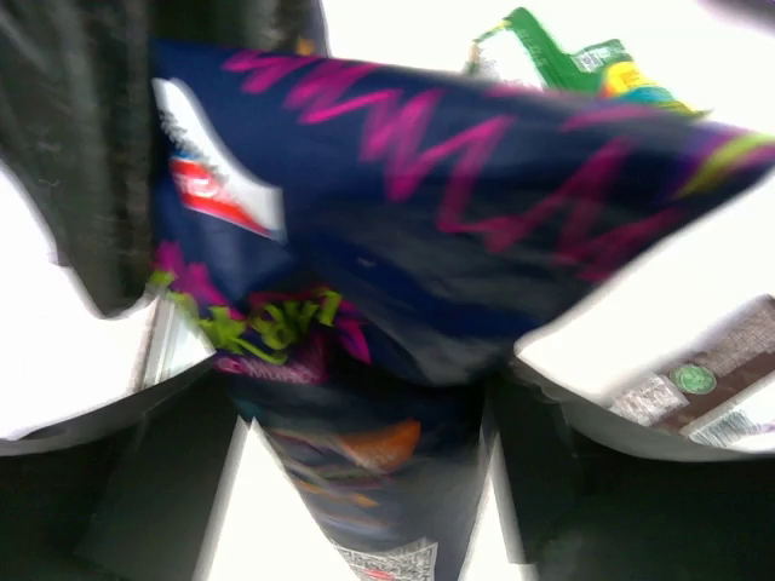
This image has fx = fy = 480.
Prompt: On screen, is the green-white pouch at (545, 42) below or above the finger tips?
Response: In the picture, the green-white pouch at (545, 42) is above the finger tips.

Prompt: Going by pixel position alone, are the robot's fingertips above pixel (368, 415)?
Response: Yes.

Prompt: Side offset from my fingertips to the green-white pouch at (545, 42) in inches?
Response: 4.1 inches to the right, more or less.

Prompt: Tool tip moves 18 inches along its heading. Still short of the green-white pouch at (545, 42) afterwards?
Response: no

